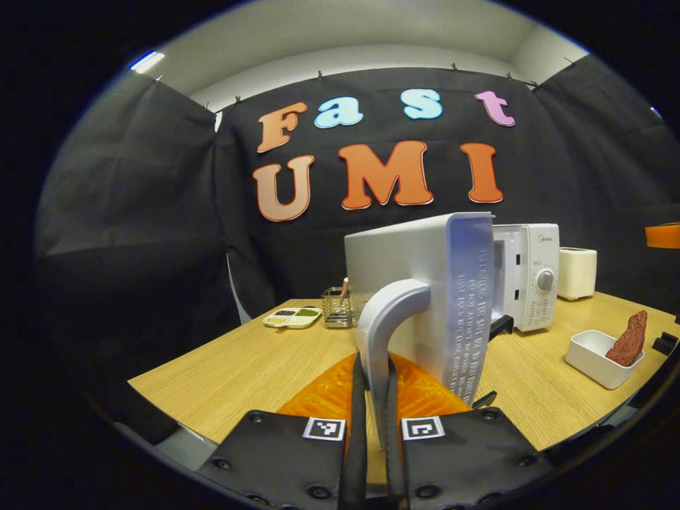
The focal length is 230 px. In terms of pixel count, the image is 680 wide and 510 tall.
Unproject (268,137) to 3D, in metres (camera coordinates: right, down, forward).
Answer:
(-0.378, -0.666, 0.966)

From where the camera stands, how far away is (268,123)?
0.973 m

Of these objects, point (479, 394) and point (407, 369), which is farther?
point (479, 394)

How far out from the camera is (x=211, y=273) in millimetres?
913

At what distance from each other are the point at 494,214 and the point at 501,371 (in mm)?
719

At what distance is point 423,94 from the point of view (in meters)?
0.770

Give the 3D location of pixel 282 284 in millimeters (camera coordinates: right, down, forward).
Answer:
(-274, 157, 1048)

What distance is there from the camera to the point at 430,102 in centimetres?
76.3

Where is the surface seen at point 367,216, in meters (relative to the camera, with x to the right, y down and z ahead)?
(0.110, -0.176, 0.889)

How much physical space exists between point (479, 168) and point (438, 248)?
2.958 feet

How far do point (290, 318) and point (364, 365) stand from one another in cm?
58.2

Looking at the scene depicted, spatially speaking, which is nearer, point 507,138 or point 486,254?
point 486,254

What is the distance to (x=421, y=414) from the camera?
67 millimetres

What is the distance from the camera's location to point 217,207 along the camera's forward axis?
1.001 meters

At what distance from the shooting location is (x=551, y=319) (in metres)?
0.287

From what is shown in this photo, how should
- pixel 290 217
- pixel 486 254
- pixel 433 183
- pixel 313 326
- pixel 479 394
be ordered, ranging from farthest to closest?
pixel 290 217
pixel 433 183
pixel 313 326
pixel 479 394
pixel 486 254

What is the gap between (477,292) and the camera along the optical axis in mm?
92

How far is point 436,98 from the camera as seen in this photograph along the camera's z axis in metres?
0.752

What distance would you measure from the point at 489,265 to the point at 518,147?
3.370 feet

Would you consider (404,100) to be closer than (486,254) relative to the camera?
No

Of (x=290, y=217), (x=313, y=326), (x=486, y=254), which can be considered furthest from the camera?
(x=290, y=217)

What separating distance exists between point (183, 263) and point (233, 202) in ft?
1.445

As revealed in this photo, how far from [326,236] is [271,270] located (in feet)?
1.143
